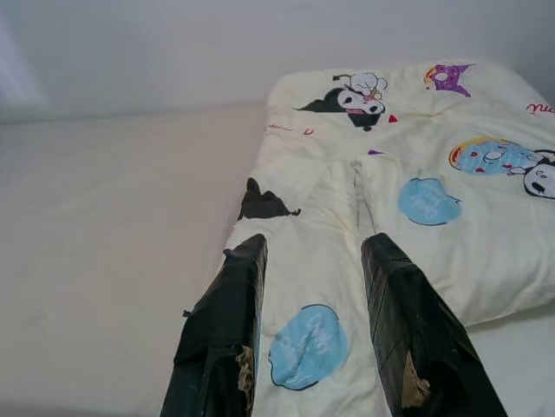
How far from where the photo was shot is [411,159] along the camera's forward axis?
64.5 cm

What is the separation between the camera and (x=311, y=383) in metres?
0.350

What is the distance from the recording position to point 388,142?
2.276ft

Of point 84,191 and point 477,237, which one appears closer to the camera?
point 477,237

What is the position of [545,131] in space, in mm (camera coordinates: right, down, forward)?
(508, -135, 662)

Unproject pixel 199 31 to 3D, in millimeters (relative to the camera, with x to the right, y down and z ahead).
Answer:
(-206, -457, 936)

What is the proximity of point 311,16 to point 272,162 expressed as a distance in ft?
1.454

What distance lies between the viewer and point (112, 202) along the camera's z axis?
0.788m

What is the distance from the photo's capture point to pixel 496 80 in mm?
801

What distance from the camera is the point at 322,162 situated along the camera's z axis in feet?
2.182

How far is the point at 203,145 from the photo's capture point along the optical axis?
34.88 inches

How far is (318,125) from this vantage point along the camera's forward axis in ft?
2.510

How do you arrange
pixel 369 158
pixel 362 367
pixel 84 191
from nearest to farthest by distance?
pixel 362 367
pixel 369 158
pixel 84 191

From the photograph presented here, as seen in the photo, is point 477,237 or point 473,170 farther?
point 473,170

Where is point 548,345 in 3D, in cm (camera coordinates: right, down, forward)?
(29.4, 15.4, 37.9)

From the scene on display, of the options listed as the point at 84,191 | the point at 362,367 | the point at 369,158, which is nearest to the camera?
the point at 362,367

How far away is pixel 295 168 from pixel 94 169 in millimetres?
545

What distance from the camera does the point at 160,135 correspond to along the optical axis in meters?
0.966

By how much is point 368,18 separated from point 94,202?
787 millimetres

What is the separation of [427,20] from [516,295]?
0.721 m

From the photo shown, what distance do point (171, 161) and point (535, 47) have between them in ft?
3.060

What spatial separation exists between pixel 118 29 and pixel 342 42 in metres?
0.614

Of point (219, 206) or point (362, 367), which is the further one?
point (219, 206)
